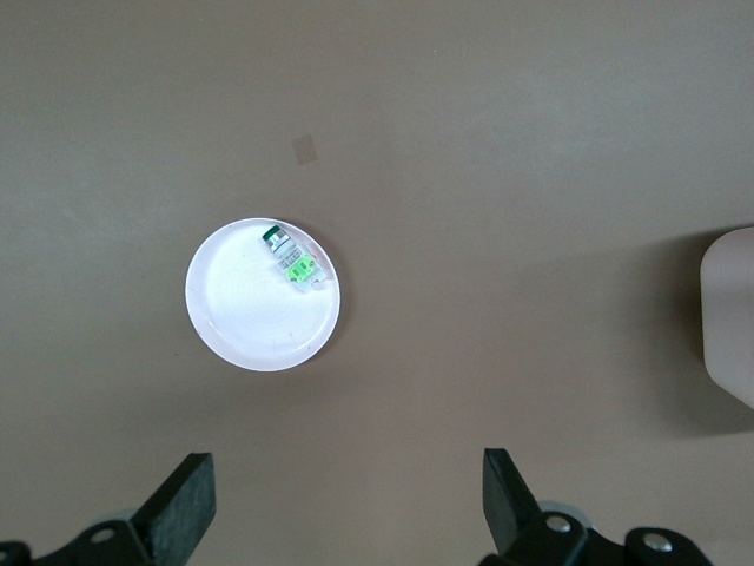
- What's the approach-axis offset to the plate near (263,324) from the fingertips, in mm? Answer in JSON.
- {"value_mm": 396}
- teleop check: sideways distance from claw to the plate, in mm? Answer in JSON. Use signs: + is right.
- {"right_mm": -135}
